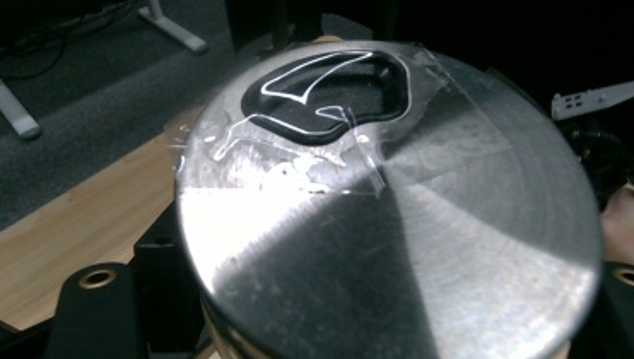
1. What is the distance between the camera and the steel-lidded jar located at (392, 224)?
About 7.2 cm
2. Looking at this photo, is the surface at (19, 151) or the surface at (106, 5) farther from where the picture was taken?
The surface at (106, 5)
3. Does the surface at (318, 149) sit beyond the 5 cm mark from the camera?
Yes
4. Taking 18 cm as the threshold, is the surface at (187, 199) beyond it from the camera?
No
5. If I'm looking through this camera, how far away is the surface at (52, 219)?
About 39.3 cm
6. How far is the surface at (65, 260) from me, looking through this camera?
About 36.5 cm
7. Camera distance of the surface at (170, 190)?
About 43.0 cm
